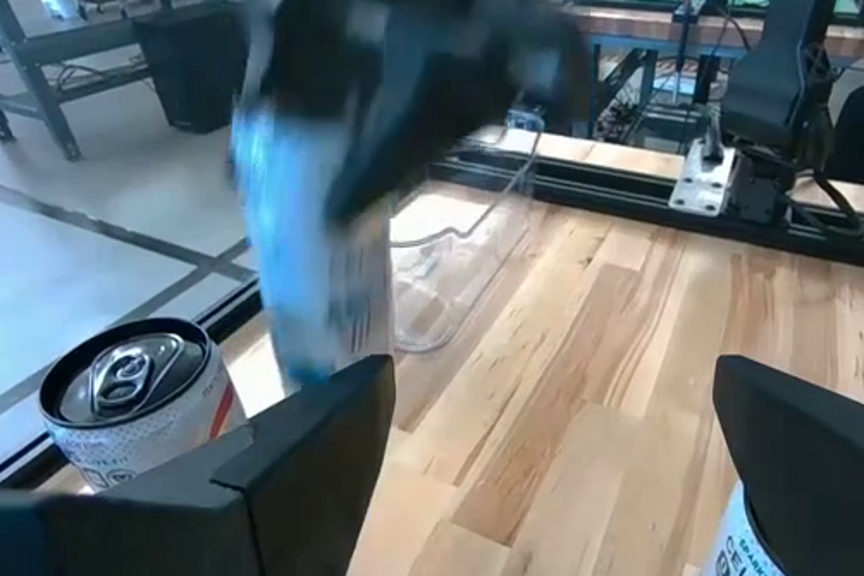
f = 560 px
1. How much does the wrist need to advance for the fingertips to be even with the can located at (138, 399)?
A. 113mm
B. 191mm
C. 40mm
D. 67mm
D
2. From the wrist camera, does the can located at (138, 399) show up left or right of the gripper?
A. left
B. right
A
